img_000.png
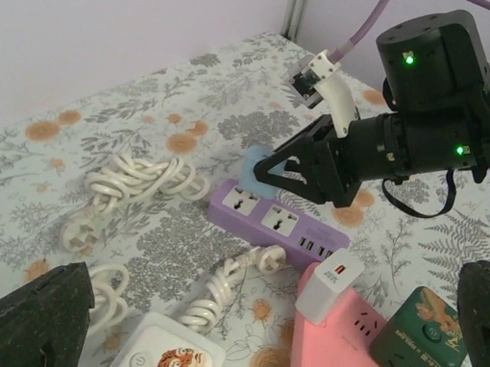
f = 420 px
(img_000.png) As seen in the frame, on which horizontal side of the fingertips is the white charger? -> Right
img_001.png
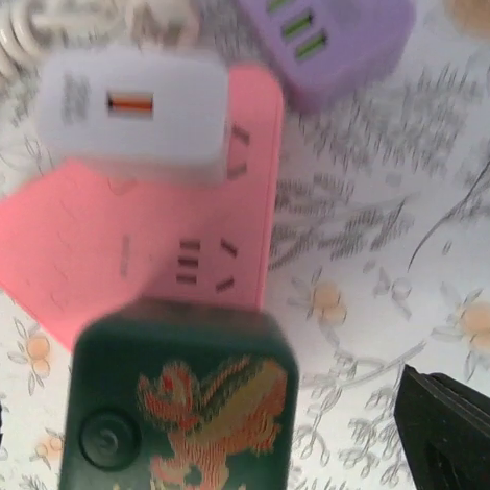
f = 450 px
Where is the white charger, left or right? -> Left
